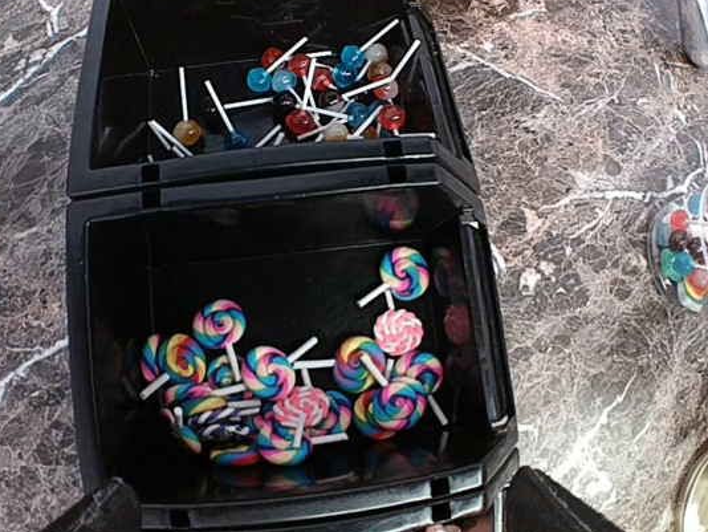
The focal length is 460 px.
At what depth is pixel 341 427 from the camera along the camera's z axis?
206 mm

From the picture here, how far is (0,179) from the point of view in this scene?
0.22 m

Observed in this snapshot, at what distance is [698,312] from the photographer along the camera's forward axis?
0.866ft

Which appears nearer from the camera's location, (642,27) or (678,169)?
(678,169)

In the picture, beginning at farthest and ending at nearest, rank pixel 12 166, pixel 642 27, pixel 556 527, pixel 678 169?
pixel 642 27
pixel 678 169
pixel 12 166
pixel 556 527

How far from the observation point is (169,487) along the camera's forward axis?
0.484ft

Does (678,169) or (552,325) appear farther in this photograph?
(678,169)

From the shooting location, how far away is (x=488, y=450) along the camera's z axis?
6.35 inches

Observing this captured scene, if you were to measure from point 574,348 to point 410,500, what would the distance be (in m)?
0.15

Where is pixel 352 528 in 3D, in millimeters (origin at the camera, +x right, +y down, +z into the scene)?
(1, 89, 137)

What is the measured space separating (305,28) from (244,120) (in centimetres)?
6.4

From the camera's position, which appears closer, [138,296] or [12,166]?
[138,296]

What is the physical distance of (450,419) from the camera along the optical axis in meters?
0.22

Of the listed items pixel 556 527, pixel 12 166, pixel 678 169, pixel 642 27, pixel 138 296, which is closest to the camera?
pixel 556 527

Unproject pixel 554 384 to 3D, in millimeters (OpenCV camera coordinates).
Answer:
(116, 67, 238)

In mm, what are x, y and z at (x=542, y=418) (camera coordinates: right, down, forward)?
(108, 85, 233)

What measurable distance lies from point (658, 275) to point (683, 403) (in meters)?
0.09

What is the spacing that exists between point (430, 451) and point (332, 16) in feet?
0.74

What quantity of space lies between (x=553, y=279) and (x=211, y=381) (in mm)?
196

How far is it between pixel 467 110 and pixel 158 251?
0.645 feet

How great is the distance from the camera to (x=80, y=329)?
13.8 cm

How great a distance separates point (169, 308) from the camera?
21.6cm

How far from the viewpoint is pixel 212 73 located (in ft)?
0.80
